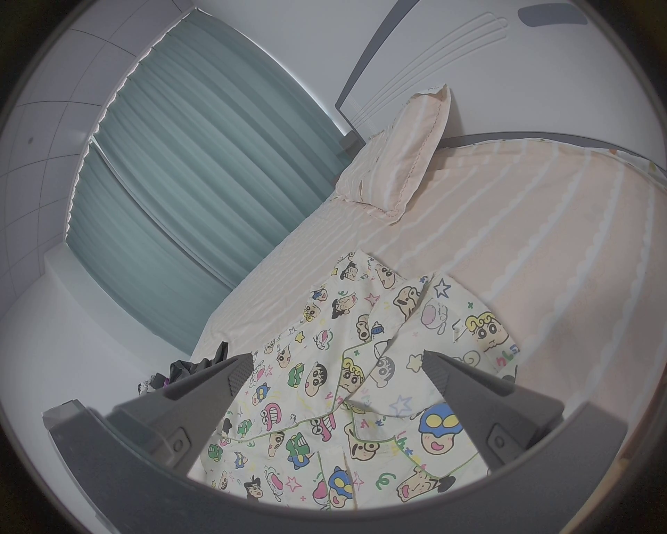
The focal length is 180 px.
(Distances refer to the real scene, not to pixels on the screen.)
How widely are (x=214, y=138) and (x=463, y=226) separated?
1.760 metres

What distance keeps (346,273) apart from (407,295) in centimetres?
16.1

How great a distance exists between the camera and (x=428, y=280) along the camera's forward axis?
8.63 inches

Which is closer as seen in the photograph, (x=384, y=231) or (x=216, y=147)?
(x=384, y=231)

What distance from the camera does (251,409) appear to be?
0.302 m

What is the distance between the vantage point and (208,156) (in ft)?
3.805

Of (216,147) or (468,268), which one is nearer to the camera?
(468,268)

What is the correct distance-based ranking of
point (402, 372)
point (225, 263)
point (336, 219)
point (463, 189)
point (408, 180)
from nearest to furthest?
point (402, 372)
point (463, 189)
point (408, 180)
point (336, 219)
point (225, 263)

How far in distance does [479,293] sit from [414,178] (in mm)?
357

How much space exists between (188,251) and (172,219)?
0.341 m

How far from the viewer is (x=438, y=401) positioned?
0.457 feet

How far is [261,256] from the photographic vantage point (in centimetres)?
162.9

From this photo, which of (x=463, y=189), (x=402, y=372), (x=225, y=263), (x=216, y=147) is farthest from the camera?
(x=225, y=263)

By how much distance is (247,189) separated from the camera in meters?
1.358

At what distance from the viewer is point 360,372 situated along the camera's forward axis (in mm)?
218

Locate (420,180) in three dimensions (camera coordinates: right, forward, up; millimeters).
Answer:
(231, 417, 229)

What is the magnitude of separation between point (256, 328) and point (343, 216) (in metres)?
0.520

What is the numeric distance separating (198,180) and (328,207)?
1220 millimetres

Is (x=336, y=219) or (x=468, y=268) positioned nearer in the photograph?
(x=468, y=268)

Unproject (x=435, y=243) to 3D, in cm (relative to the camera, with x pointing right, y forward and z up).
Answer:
(18.0, 28.9, 4.3)

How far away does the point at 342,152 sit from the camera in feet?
4.588

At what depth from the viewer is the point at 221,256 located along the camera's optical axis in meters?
1.551

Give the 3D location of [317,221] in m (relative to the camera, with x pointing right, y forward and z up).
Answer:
(-0.083, 0.937, 0.243)
